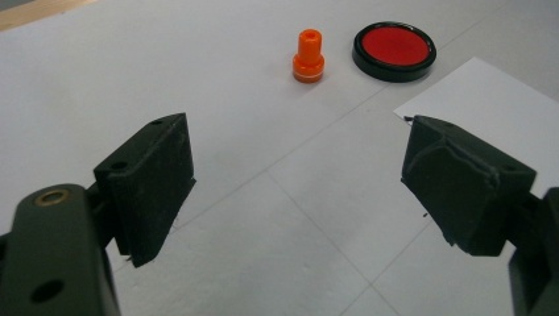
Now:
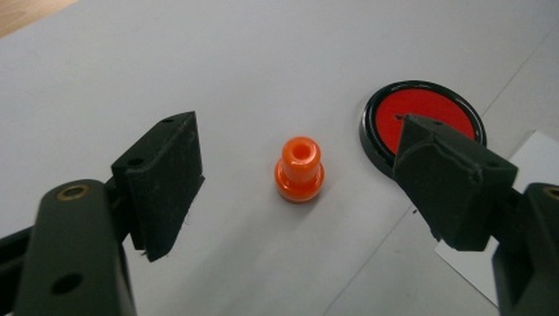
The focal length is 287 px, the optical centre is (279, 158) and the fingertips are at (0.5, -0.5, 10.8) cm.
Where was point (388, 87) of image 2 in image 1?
[371, 25]
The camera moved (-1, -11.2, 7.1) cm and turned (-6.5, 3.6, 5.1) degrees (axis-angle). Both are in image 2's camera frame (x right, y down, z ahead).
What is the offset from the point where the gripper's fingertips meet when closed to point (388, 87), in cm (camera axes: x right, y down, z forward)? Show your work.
Match in image 1: (371, 25)
Lens distortion: small
With the camera's turn undone = (371, 25) rotated by (6.5, -3.6, -5.1) degrees = (343, -22)
Shift in y = -22 - 87 = -109 px
Pixels from centre = -22 - 158 = -180 px
Depth = (focal length · move down - pixels from centre · move ahead) / shift = (287 · (-11.2) - (-180) · 7.1) / (-109) = (-3214.4 - (-1278)) / (-109) = -1936.4 / (-109) = 17.8 cm
Right of the camera = (x - centre x) · depth / focal length = (388 - 279) · 17.8 / 287 = 6.8 cm
Down from the camera = (y - centre y) · depth / focal length = (87 - 158) · 17.8 / 287 = -4.4 cm
Offset = (right, down, depth) - fingertips = (6.8, -4.4, 17.8) - (0.5, -0.5, 10.8) = (6.3, -3.9, 7.0) cm
Between the fingers? no
